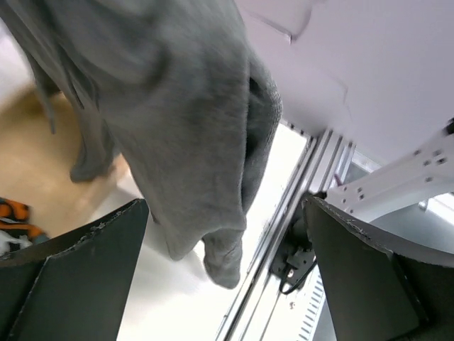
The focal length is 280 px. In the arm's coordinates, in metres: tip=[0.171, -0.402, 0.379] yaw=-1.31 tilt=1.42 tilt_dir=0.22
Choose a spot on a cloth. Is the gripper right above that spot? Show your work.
Cloth: at (18, 234)
Where the gripper would land: (172, 287)
Gap right in the picture ≈ -0.205 m
Gap up in the picture ≈ 0.042 m
Picture right, in the arm's axes = (cos(yaw), sin(yaw)) = (cos(-1.31), sin(-1.31)) = (0.258, -0.966)
Picture up, in the arm's axes = (-sin(yaw), cos(yaw)) = (0.966, 0.258)
Move = gap right · picture right + gap up · picture up = -0.205 · (0.258, -0.966) + 0.042 · (0.966, 0.258) = (-0.012, 0.209) m
Target = tip + move = (0.171, -0.402) + (-0.012, 0.209) = (0.159, -0.193) m
Length of the move = √((-0.012)² + 0.209²) = 0.209 m
Lined up (within 0.02 m)? 0.209 ≥ 0.02, so no
